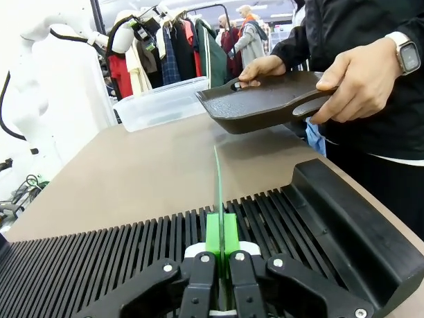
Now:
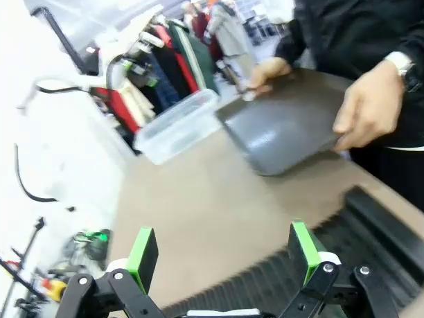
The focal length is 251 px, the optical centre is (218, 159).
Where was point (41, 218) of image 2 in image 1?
[11, 161]
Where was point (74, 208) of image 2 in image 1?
[37, 151]
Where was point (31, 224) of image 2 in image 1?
[0, 162]
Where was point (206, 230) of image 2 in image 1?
[139, 184]
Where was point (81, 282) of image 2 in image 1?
on the gripper
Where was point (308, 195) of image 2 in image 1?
[261, 171]
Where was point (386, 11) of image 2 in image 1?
[392, 3]
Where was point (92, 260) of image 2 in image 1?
hidden
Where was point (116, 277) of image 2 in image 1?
on the gripper
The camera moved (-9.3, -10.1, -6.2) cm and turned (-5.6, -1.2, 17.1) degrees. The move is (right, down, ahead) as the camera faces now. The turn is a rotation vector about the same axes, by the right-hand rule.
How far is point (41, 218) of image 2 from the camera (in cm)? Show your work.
In image 1: (11, 161)
Lens distortion: too large to triangulate
Depth ≈ 122.5 cm
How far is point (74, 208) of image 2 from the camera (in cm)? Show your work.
In image 1: (37, 151)
Lens distortion: too large to triangulate
Depth ≈ 89.6 cm
